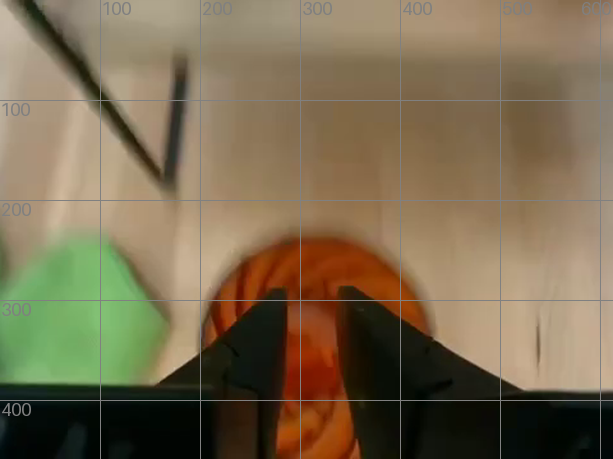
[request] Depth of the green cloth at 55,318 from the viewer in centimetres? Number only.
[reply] 25.6
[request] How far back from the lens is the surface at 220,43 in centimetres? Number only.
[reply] 34.0
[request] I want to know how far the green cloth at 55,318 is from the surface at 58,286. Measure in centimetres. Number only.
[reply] 2.1
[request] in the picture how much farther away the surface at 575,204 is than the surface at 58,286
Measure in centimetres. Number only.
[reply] 5.1
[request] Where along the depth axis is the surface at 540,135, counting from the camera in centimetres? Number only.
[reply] 32.9
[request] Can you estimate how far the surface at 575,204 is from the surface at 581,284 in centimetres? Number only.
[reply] 5.9
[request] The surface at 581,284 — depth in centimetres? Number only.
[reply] 29.6
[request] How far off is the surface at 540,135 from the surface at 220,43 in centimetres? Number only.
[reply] 26.4
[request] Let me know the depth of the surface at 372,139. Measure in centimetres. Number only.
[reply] 32.0
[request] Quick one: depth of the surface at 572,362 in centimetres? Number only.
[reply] 28.0
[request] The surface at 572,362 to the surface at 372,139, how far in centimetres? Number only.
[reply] 20.3
